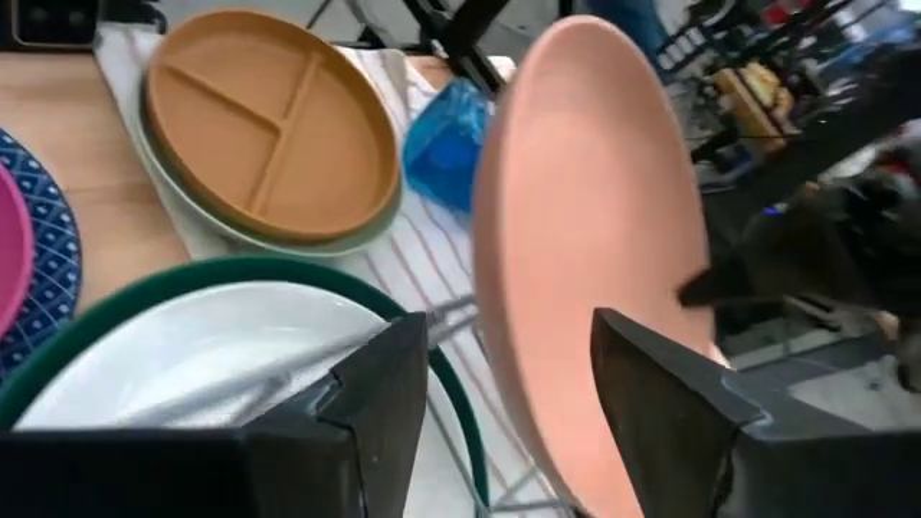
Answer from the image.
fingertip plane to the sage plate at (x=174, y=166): 19.3 cm
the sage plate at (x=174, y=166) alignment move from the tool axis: left: 18.7 cm / up: 0.7 cm
